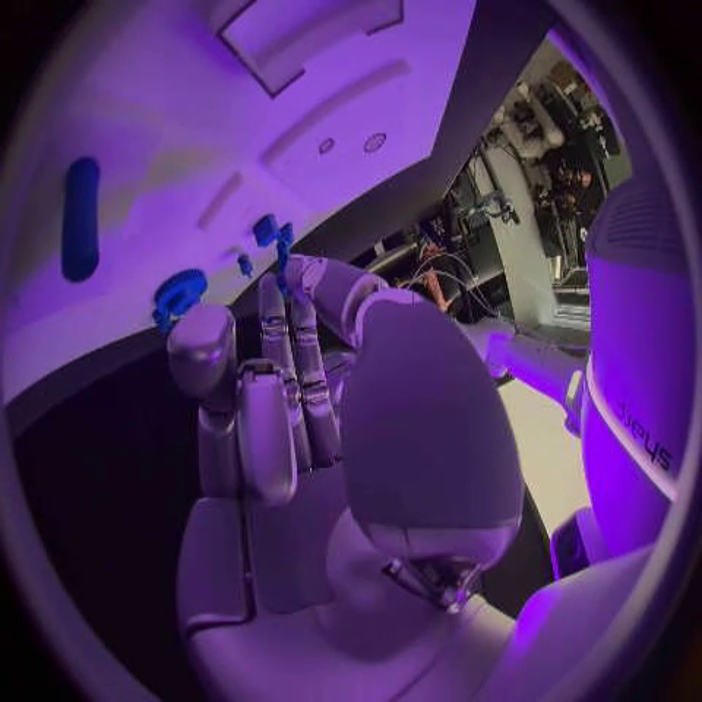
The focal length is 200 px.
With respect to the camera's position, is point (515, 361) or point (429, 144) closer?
point (429, 144)

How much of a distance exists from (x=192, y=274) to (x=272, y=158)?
12.6cm

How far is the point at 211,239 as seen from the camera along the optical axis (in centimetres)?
14.2

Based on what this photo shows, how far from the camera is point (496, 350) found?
0.407 metres

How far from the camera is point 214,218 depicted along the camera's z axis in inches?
4.87

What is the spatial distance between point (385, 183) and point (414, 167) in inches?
1.90

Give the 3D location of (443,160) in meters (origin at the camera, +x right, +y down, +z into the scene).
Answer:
(0.154, -0.241, 0.236)

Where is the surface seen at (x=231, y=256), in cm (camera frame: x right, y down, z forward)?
(-13.1, -8.5, 19.4)

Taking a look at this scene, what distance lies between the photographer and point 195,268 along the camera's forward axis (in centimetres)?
16.2

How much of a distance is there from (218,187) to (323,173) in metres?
0.093

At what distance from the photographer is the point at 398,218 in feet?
1.515

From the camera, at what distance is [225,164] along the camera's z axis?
0.291ft

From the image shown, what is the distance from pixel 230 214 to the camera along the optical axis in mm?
132

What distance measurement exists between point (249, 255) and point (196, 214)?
112mm

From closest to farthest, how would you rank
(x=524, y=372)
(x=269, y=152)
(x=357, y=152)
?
1. (x=269, y=152)
2. (x=357, y=152)
3. (x=524, y=372)

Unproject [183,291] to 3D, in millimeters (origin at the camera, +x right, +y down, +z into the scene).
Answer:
(-170, -48, 161)

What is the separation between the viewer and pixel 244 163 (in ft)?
0.321

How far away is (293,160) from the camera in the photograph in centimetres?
11.7

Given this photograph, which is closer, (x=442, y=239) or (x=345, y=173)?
(x=345, y=173)

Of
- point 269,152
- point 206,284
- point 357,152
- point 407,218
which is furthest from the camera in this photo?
point 407,218

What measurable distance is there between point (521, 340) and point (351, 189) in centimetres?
46.6

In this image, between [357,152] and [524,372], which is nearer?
[357,152]

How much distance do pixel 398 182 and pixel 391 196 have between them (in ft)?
0.152
